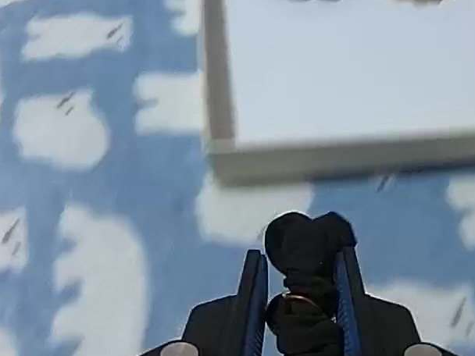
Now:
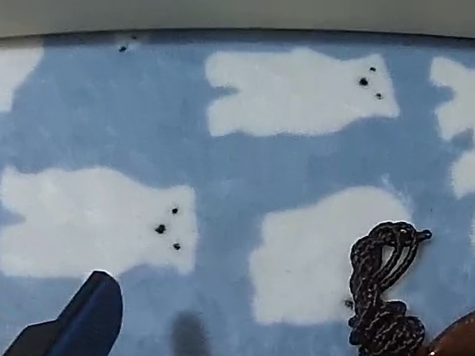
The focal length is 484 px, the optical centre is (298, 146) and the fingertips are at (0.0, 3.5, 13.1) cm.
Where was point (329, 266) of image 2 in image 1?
out of view
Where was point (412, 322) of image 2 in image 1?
out of view
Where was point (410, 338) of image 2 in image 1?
out of view
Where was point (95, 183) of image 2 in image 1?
[405, 292]
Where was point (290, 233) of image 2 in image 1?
out of view
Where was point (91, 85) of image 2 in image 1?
[368, 218]
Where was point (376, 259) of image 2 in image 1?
out of view
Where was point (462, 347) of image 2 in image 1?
out of view
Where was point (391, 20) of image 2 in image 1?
out of view
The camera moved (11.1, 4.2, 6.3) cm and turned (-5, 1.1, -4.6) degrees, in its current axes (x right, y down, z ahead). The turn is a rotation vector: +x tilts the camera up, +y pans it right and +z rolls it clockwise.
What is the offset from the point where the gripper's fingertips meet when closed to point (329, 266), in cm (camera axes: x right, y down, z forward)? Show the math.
Same point in image 1: out of view, so can't triangulate
Depth ≈ 16.0 cm
Right of the camera = (x − centre x) × depth ÷ focal length = (329 − 298) × 16.0 ÷ 484 = 1.0 cm
Down from the camera = (y − centre y) × depth ÷ focal length = (266 − 146) × 16.0 ÷ 484 = 4.0 cm
From the fingertips = (right, down, depth) − fingertips = (1.0, 4.0, 16.0) − (0.0, 3.5, 13.1) = (1.0, 0.5, 2.9) cm
Between the fingers? no
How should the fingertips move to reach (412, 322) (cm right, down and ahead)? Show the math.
Same point in image 1: out of view, so can't triangulate
Depth ≈ 14.2 cm
Right of the camera ≈ 3.6 cm
Down from the camera ≈ 5.6 cm
From the fingertips = (right, down, depth) − fingertips = (3.6, 5.6, 14.2) − (0.0, 3.5, 13.1) = (3.6, 2.1, 1.1) cm
Between the fingers? no
